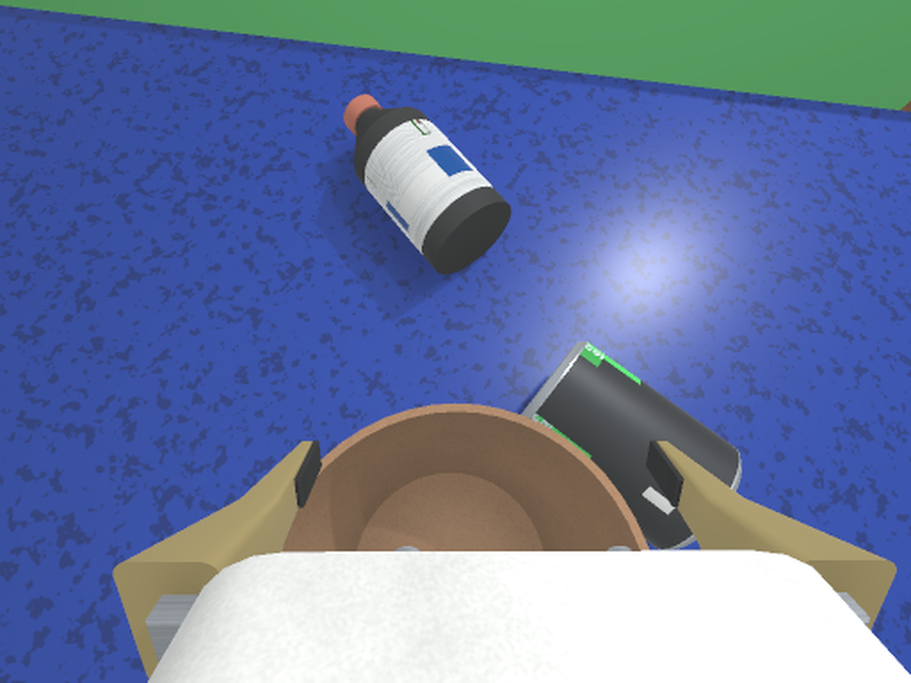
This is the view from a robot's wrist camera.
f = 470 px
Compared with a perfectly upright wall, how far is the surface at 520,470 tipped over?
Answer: Approx. 10 degrees
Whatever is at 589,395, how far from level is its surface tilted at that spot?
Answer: Approx. 4 degrees
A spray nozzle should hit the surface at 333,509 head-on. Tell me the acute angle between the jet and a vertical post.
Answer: Approx. 82 degrees
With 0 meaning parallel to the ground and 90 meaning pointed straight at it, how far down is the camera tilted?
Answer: Approx. 70 degrees
